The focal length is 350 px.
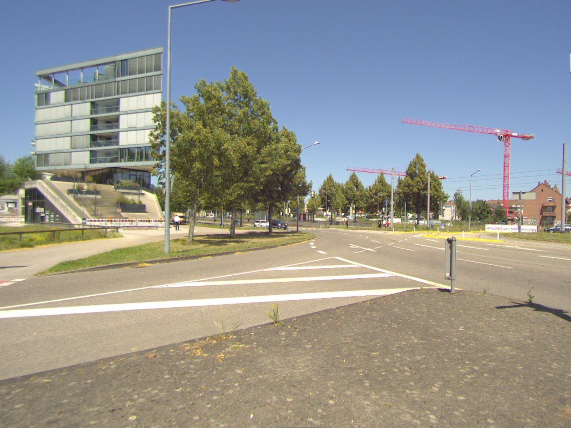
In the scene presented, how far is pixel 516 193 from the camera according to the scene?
3412 centimetres

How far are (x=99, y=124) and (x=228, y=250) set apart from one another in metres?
64.7

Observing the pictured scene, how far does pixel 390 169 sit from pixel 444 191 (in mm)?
27112

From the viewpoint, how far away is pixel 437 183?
70.5 meters

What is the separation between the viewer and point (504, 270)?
963 centimetres

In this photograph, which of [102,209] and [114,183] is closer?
[102,209]

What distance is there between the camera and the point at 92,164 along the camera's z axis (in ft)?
223

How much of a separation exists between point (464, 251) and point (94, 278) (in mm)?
13188

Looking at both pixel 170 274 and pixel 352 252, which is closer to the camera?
pixel 170 274

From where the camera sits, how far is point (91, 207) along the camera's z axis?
46.7 m

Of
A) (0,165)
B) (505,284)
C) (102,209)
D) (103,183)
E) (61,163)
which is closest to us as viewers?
(505,284)

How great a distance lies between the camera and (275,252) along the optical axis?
47.2ft

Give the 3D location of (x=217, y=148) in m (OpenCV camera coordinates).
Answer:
(-3.66, -3.44, 19.28)

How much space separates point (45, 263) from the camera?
36.0 feet

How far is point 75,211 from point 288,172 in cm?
3043

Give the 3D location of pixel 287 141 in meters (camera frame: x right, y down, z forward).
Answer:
(0.16, -5.77, 28.94)

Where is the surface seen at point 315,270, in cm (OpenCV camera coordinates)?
(84, 150, 969)

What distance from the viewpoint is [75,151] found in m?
67.9

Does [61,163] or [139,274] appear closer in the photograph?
[139,274]

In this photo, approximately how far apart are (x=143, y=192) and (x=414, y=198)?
52723mm

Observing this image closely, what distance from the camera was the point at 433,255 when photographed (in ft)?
43.0

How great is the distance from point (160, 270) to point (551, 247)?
16833 mm

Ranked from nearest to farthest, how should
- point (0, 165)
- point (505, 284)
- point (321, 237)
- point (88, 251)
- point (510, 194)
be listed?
point (505, 284), point (88, 251), point (321, 237), point (510, 194), point (0, 165)
